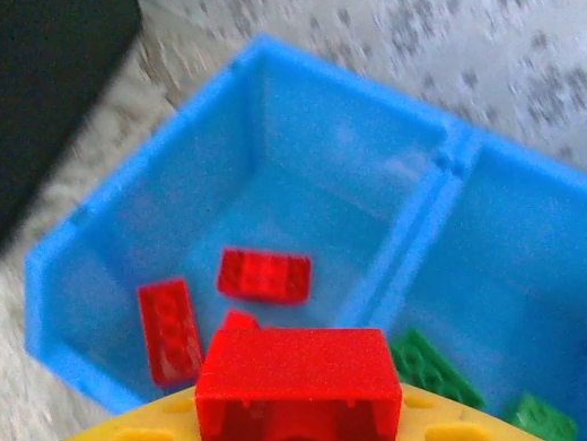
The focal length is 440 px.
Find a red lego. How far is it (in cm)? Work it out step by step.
Location: (299, 416)
Opposite edges: (198, 415), (399, 415)
Size in pixels = 399 - 198 = 201 px
Real size: about 2.9 cm
Depth = focal length * real size / size in pixels = 440 * 2.9 / 201 = 6.3 cm
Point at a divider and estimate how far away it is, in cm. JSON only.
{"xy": [413, 265], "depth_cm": 21.2}
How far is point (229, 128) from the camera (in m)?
0.301
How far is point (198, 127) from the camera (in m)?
0.268
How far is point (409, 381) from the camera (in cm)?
26.5
